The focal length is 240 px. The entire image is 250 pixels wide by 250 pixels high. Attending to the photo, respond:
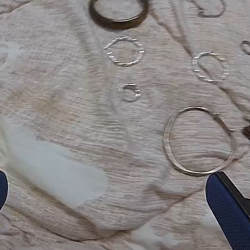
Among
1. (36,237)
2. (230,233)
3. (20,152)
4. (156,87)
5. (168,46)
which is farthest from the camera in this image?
(168,46)

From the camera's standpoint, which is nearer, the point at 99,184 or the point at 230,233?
the point at 230,233

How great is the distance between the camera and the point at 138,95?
22.3 centimetres

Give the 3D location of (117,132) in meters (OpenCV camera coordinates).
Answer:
(-0.006, 0.006, 0.204)

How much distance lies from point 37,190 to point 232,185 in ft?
0.48

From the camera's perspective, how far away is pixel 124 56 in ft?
0.80

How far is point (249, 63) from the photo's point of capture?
24.4 cm

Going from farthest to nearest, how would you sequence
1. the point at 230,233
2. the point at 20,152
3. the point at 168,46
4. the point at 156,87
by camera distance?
the point at 168,46, the point at 156,87, the point at 20,152, the point at 230,233

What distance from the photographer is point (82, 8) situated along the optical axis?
0.26 meters

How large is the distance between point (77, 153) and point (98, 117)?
38 mm

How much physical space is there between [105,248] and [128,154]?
0.264 ft

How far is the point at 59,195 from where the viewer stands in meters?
0.18

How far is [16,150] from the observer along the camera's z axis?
190 mm

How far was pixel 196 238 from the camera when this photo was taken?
0.17 m

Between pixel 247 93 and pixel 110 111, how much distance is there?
0.15m

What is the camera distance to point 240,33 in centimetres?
26.3

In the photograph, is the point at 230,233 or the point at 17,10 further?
the point at 17,10

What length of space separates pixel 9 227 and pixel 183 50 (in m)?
0.24

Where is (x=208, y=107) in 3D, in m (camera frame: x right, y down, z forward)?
(0.081, -0.016, 0.219)

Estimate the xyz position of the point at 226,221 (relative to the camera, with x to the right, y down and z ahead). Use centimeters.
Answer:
(4.3, 4.1, 8.8)

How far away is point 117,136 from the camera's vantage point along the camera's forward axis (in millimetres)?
201

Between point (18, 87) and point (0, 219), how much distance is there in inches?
5.07

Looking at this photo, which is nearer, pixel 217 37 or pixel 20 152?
pixel 20 152
